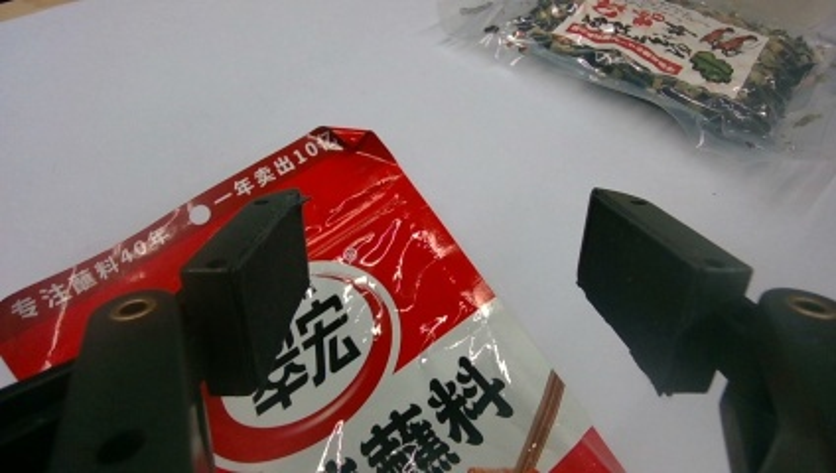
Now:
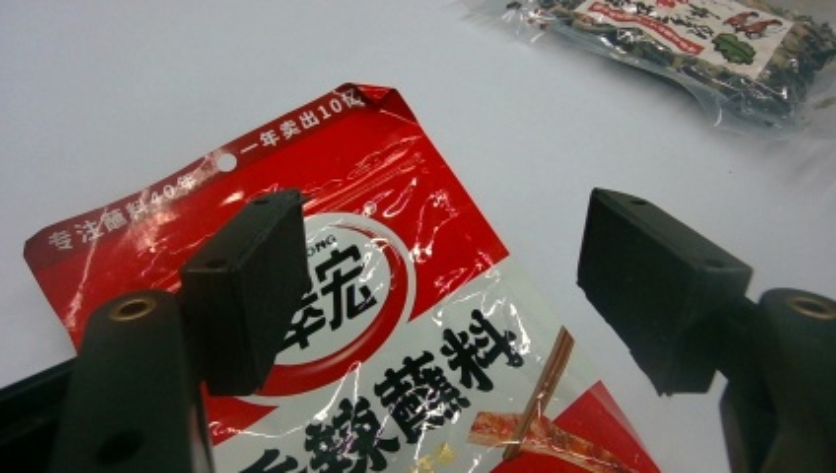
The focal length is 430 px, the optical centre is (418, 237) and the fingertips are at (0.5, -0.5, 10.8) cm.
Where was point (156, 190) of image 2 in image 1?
[127, 247]
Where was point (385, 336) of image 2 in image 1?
[370, 390]
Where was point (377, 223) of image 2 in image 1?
[359, 270]
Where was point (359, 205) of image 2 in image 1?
[339, 253]
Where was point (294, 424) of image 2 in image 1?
out of view
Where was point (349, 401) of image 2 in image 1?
[335, 463]
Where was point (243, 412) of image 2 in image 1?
out of view
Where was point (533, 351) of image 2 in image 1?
[522, 400]
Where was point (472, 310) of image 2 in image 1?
[459, 357]
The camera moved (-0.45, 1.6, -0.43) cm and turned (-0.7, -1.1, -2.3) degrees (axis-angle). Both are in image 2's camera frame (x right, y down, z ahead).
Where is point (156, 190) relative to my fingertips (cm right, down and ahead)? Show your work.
In image 1: (127, 247)
Lens distortion: small
Corrected for the turn = (127, 247) rotated by (0.7, 1.1, 2.3) degrees = (139, 230)
Disparity in y = 230 - 190 = 40 px
Pixels from centre = 230 - 237 = -7 px
Depth = (focal length · move down - pixels from centre · move ahead) / disparity = (430 · 1.6 - (-7) · (-0.43)) / 40 = (688 - 3.01) / 40 = 684.99 / 40 = 17.1 cm
Right of the camera = (x - centre x) · depth / focal length = (156 - 418) · 17.1 / 430 = -10.4 cm
Down from the camera = (y - centre y) · depth / focal length = (190 - 237) · 17.1 / 430 = -1.9 cm
From the fingertips = (right, down, depth) - fingertips = (-10.4, -1.9, 17.1) - (0.5, -0.5, 10.8) = (-10.9, -1.4, 6.3) cm
Is that point where the fingertips would close? no
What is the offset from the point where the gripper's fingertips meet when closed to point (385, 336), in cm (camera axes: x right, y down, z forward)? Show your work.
In image 1: (370, 390)
Lens distortion: small
Corrected for the turn = (370, 390) rotated by (0.7, 1.1, 2.3) degrees = (373, 382)
Disparity in y = 382 - 336 = 46 px
Pixels from centre = 382 - 237 = 145 px
Depth = (focal length · move down - pixels from centre · move ahead) / disparity = (430 · 1.6 - 145 · (-0.43)) / 46 = (688 - (-62.35)) / 46 = 750.35 / 46 = 16.3 cm
Right of the camera = (x - centre x) · depth / focal length = (385 - 418) · 16.3 / 430 = -1.3 cm
Down from the camera = (y - centre y) · depth / focal length = (336 - 237) · 16.3 / 430 = 3.8 cm
From the fingertips = (right, down, depth) - fingertips = (-1.3, 3.8, 16.3) - (0.5, -0.5, 10.8) = (-1.8, 4.3, 5.5) cm
Is that point where the fingertips would close? no
